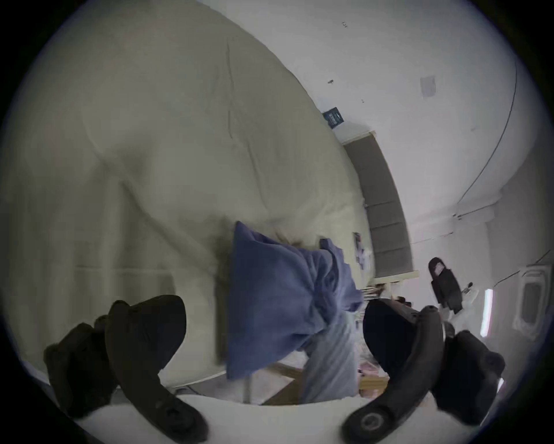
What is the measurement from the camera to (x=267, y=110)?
0.749 ft

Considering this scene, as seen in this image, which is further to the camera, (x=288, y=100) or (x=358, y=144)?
(x=358, y=144)

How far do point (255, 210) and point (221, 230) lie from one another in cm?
4.9

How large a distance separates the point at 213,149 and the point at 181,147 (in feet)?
0.106

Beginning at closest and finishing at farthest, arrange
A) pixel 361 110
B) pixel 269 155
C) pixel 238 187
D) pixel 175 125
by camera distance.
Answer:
pixel 175 125 < pixel 238 187 < pixel 269 155 < pixel 361 110

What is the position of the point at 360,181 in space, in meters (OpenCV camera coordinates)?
(0.617, -0.309, 1.097)

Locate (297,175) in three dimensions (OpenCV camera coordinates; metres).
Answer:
(0.036, -0.083, 0.279)

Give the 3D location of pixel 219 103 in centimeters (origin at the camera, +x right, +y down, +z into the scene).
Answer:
(-6.2, -12.9, 13.9)

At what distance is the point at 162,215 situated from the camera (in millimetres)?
88

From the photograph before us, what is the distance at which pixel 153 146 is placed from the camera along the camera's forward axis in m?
0.083

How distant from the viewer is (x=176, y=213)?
96 mm

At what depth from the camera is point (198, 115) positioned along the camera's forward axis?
117 mm

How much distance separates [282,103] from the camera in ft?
0.956

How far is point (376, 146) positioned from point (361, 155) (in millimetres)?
162

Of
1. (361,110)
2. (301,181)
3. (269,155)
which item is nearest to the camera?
(269,155)

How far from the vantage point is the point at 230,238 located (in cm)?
13.3

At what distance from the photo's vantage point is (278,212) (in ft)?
0.663

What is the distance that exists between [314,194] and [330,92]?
106.7 centimetres

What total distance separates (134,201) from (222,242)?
73mm

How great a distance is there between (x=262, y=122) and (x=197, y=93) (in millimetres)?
111

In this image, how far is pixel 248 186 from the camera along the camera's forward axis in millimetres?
162

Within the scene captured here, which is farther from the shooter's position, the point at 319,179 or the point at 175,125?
the point at 319,179
